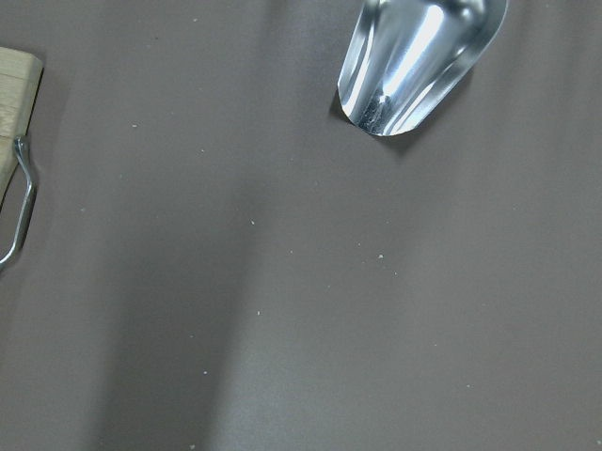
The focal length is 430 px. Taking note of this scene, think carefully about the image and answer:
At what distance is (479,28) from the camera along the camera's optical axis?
324mm

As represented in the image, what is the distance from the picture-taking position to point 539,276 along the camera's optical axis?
344mm

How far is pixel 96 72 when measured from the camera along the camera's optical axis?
33.7 centimetres

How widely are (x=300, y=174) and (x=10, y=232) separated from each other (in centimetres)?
22.4

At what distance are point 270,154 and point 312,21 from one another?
0.369 feet

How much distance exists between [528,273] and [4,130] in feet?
1.350

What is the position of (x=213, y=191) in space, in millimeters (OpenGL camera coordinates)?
(-69, 26, -337)

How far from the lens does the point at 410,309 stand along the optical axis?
1.113 ft

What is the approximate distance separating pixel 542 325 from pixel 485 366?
5.6 centimetres

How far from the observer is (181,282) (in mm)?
333

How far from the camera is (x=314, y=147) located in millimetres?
342

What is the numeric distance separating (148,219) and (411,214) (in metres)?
0.205

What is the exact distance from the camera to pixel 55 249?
330 mm

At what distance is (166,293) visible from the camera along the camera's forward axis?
33.3 cm

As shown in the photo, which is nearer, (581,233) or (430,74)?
(430,74)

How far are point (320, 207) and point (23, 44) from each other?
10.37 inches

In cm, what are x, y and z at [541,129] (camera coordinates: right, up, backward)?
(19.2, 7.6, -34.9)

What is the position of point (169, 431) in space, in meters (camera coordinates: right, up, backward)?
(-0.100, -0.157, -0.328)

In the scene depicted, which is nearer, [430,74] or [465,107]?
[430,74]

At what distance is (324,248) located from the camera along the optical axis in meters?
0.339
